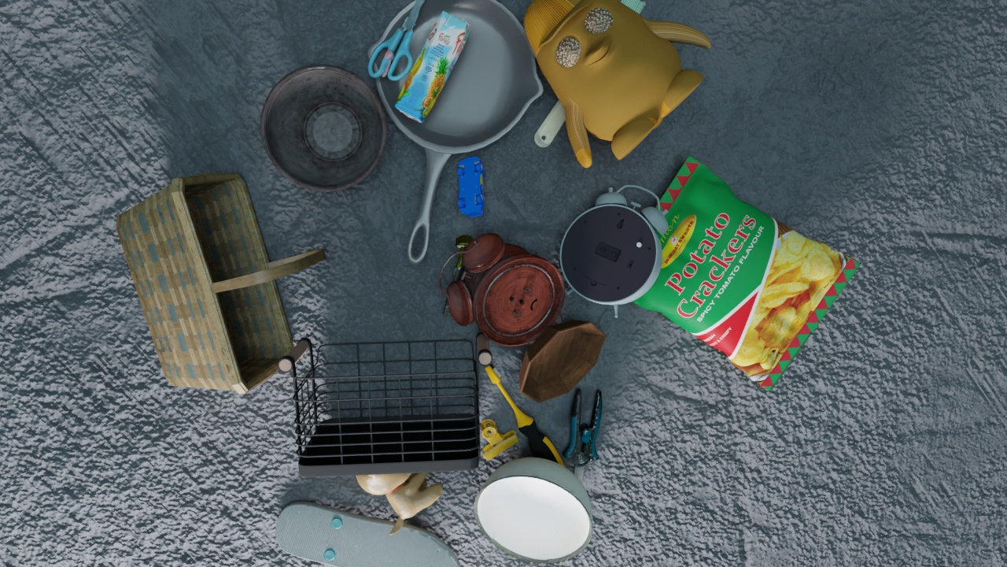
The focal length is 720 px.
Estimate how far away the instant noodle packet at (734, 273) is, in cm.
91.2
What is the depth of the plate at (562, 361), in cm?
92.1
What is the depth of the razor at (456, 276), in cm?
92.7
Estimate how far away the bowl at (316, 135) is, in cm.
87.0
